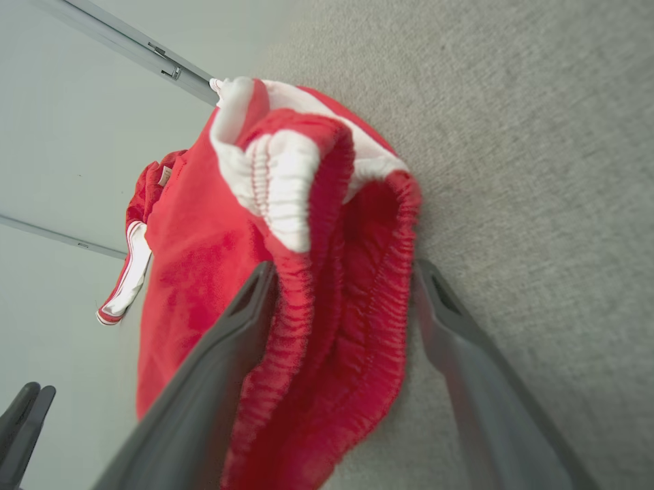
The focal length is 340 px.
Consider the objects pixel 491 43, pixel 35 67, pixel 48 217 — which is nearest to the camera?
pixel 491 43

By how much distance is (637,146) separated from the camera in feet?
0.217

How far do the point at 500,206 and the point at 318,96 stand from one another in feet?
0.310

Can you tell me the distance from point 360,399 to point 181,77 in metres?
0.836

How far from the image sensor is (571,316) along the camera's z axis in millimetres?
72

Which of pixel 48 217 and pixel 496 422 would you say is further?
pixel 48 217

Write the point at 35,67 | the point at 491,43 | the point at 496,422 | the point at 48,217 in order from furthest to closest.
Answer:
the point at 48,217, the point at 35,67, the point at 491,43, the point at 496,422

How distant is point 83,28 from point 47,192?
641 millimetres

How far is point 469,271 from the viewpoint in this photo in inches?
3.55

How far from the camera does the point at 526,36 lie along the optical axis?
3.52 inches

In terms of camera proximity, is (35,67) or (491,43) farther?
(35,67)

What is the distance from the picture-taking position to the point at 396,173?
0.331ft

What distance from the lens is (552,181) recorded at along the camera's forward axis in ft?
0.255

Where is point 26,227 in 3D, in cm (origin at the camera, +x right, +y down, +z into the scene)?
(-110.8, -6.4, 121.9)

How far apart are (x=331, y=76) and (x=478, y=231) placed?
12.0cm

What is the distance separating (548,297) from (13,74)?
41.82 inches

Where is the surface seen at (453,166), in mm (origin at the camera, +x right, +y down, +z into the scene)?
(38, -23, 99)

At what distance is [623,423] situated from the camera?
6.3cm

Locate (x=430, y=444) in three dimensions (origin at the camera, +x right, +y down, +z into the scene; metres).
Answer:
(0.029, 0.057, 0.094)

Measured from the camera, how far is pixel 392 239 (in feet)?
0.343

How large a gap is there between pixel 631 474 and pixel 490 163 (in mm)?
75

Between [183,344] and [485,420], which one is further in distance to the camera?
[183,344]

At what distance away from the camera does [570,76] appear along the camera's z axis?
79 millimetres
